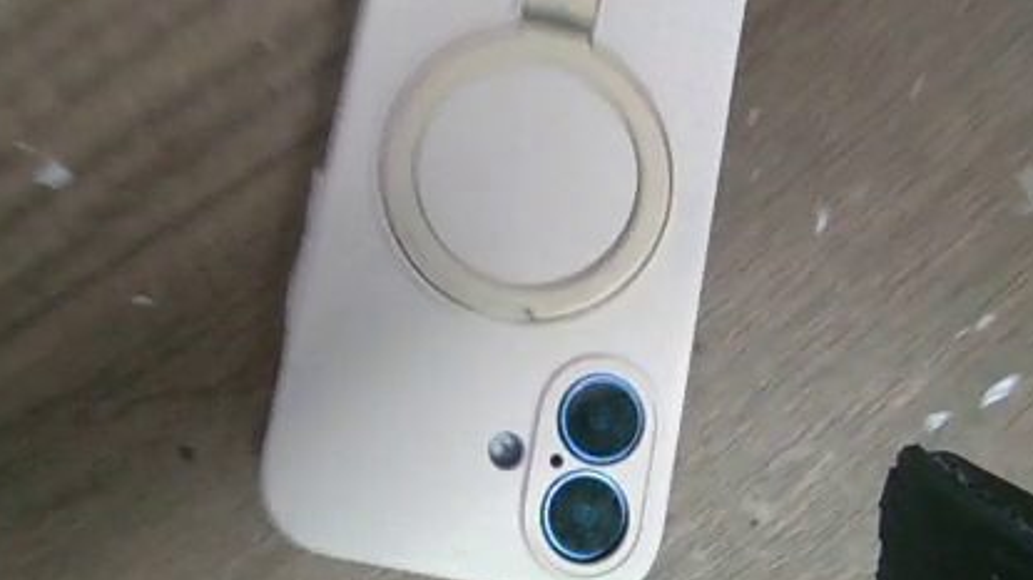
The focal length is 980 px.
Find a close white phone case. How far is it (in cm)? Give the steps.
Pixel: (501, 265)
Endpoints: (327, 160), (707, 224)
Size in pixels = sqrt((707 - 327)^2 + (224 - 160)^2) = 385 px
True size ≈ 7.5 cm
Depth = focal length * true size / size in pixels = 980 * 7.5 / 385 = 19.1 cm
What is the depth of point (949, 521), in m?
0.082
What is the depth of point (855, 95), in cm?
20.8
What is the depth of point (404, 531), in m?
0.177
